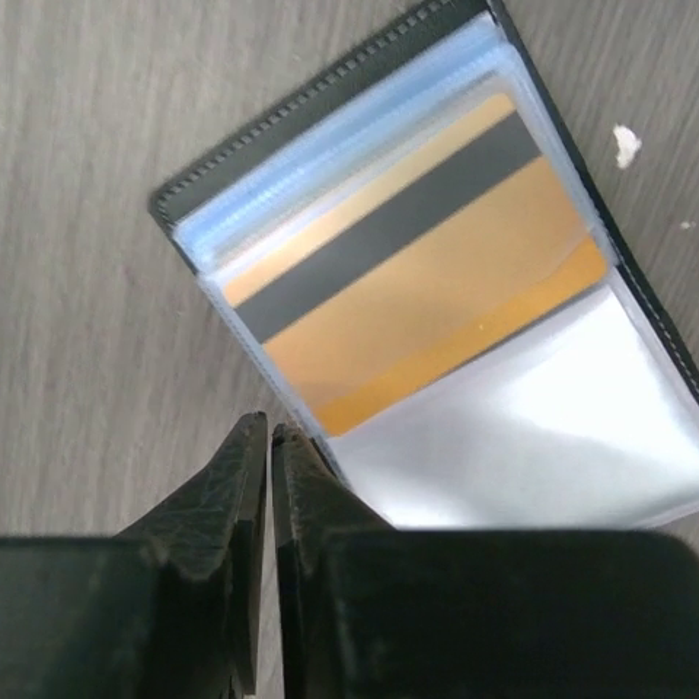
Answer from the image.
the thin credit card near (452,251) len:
8.5 centimeters
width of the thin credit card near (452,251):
5.4 centimeters
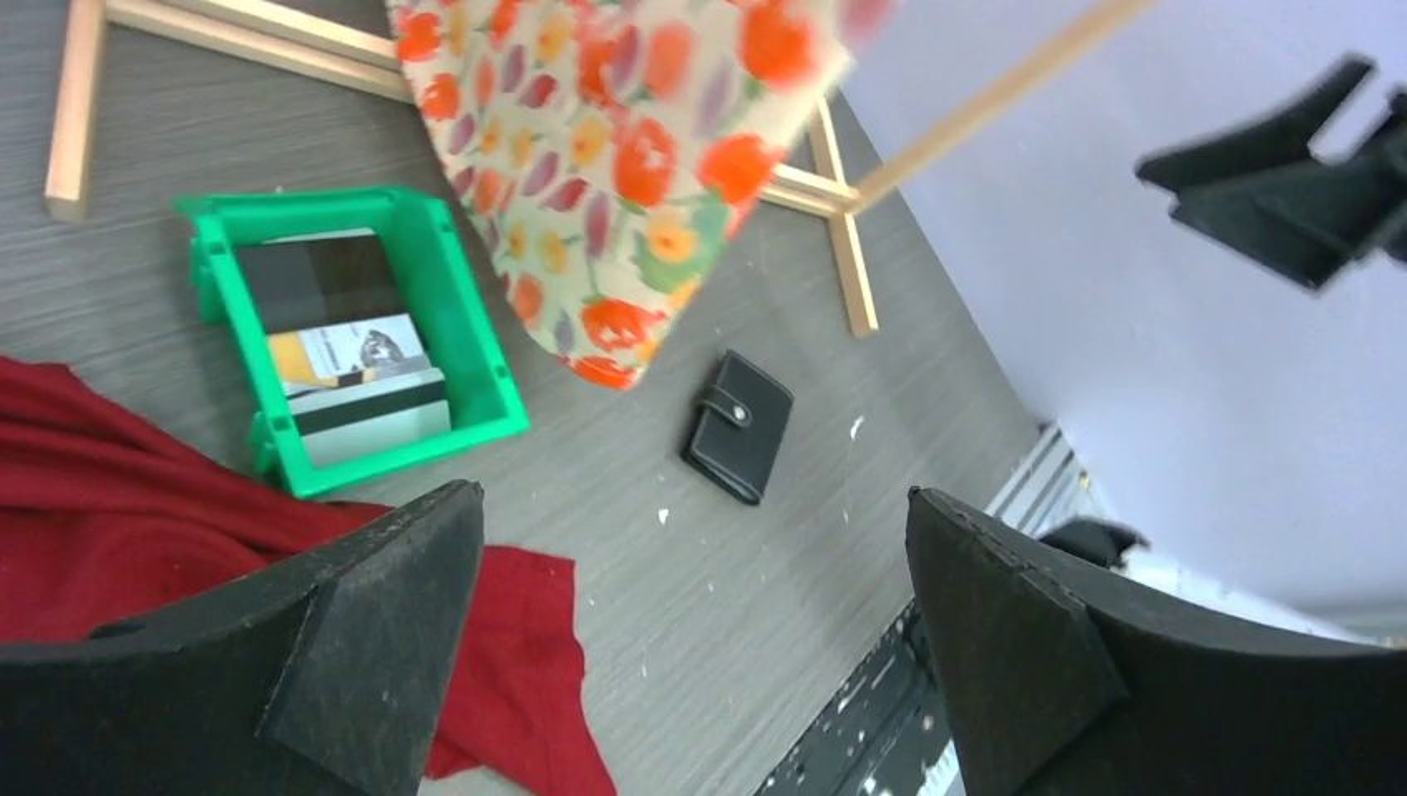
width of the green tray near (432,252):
12.2 centimeters
